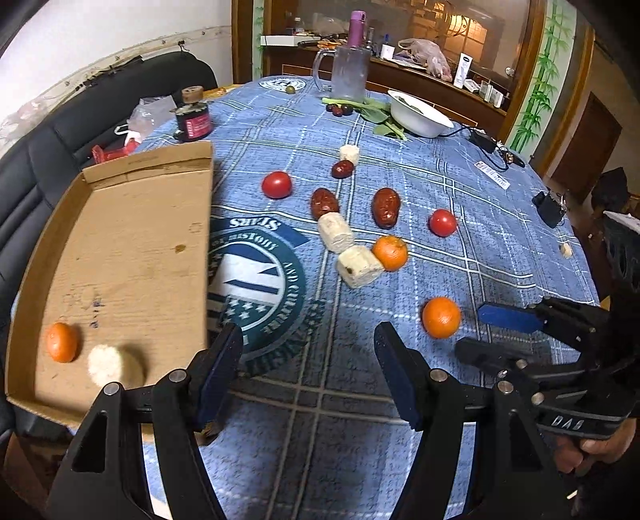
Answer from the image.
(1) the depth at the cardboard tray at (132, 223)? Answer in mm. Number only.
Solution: 214
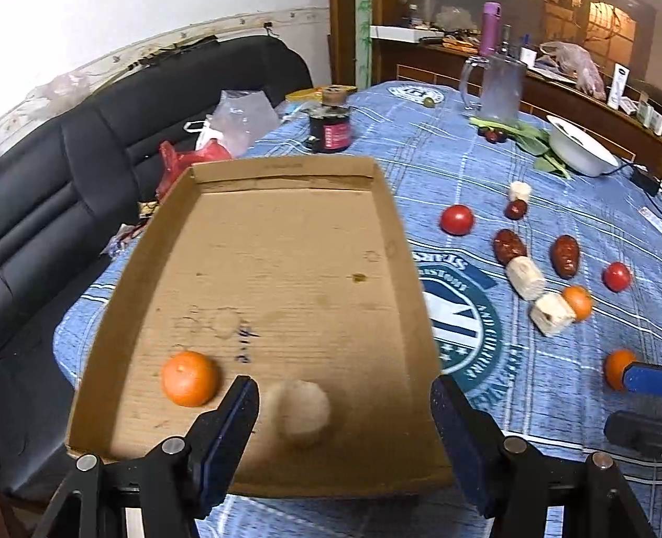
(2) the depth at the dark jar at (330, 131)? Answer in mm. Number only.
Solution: 402
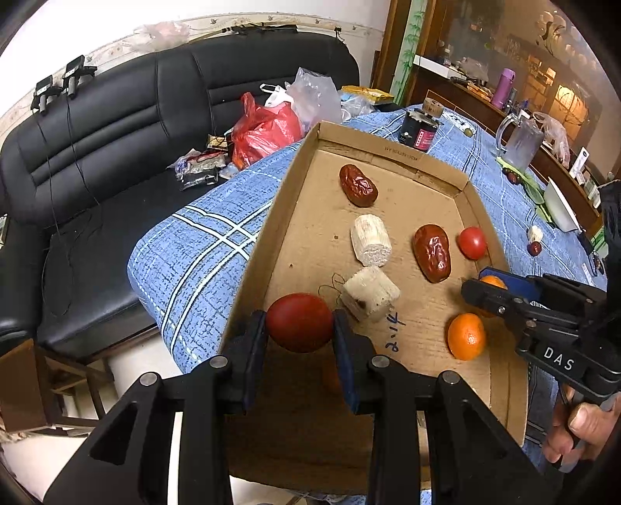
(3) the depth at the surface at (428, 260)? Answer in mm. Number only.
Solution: 165
